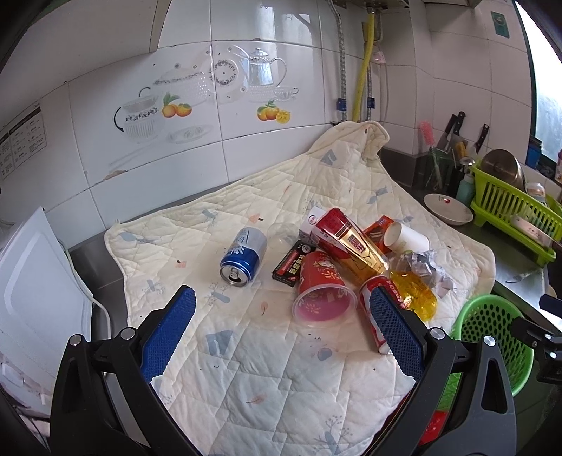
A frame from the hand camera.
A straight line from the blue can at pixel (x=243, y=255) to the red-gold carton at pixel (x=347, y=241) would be 177 mm long.
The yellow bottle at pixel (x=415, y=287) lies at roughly 297 mm from the camera.
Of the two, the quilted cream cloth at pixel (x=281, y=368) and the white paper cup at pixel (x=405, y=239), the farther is the white paper cup.
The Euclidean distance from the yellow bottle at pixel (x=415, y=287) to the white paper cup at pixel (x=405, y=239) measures 93 mm.
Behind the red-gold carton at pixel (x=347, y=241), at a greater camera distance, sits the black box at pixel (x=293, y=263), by 65 mm.
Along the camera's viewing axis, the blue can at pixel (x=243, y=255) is 372 mm out.
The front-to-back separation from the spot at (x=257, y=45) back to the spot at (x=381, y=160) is 416 mm.
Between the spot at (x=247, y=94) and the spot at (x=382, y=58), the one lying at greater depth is the spot at (x=382, y=58).
